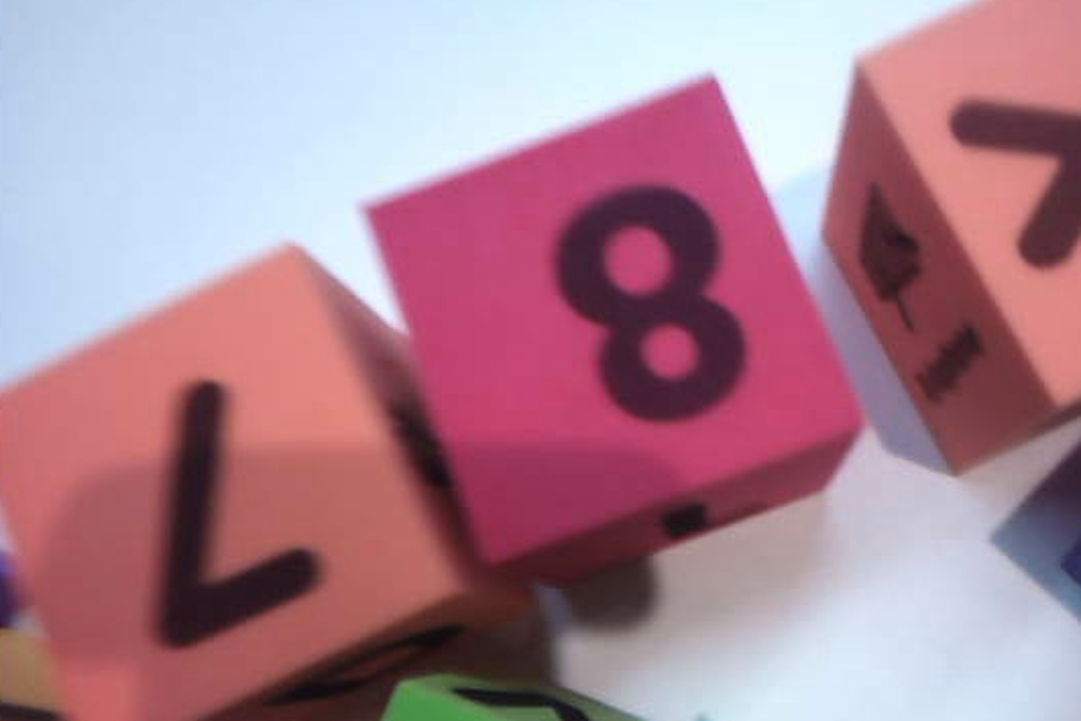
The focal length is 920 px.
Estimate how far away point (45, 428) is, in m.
0.118
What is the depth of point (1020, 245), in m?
0.111
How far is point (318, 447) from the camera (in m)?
0.115
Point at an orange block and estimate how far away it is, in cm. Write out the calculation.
Location: (233, 528)
Edge pixels: (134, 321), (304, 678)
Size in the image = sqrt((304 - 134)^2 + (678 - 321)^2) = 395 px
Real size ≈ 5.1 cm
Depth = focal length * real size / size in the image = 920 * 5.1 / 395 = 11.9 cm
